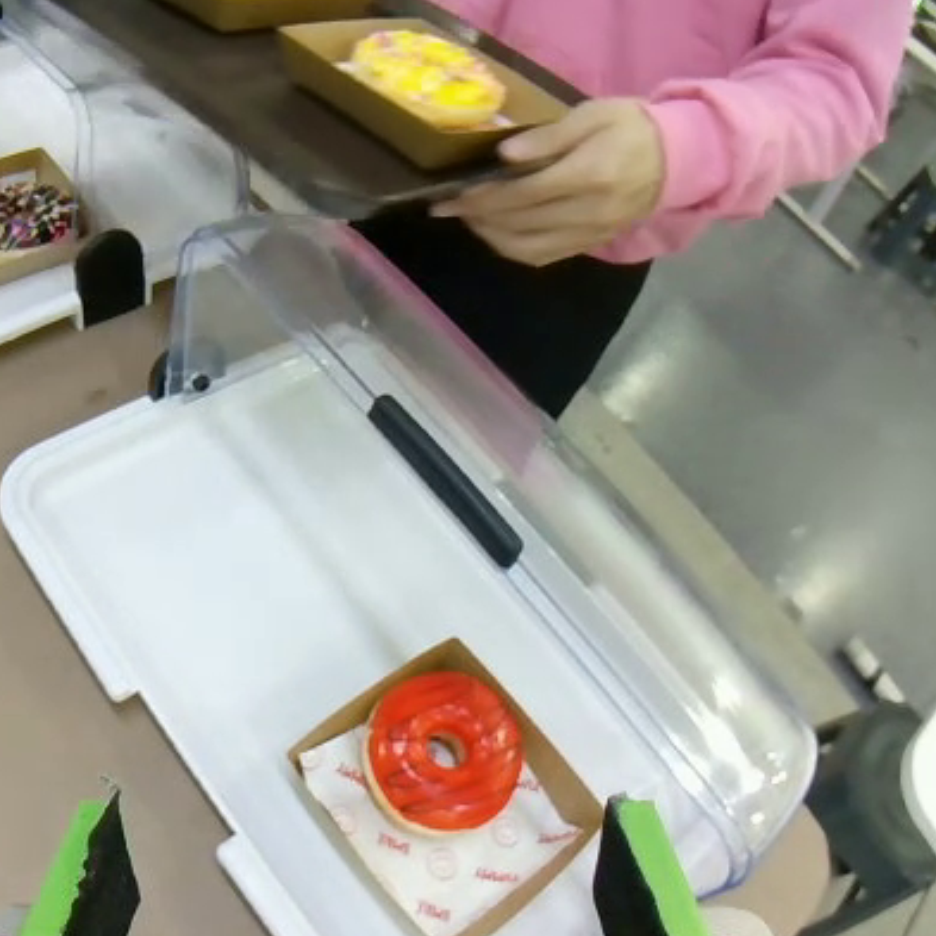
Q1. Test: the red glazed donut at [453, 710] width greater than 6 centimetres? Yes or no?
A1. yes

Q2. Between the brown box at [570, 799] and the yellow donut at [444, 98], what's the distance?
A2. around 40.4 centimetres

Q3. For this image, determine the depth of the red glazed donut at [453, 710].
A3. around 47.9 centimetres

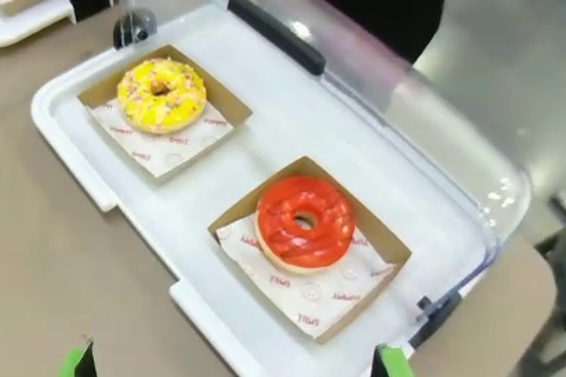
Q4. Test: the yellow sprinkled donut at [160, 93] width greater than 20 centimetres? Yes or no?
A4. no

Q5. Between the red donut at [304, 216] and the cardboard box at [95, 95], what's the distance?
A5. around 26.1 centimetres

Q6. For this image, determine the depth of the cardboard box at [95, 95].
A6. around 52.4 centimetres

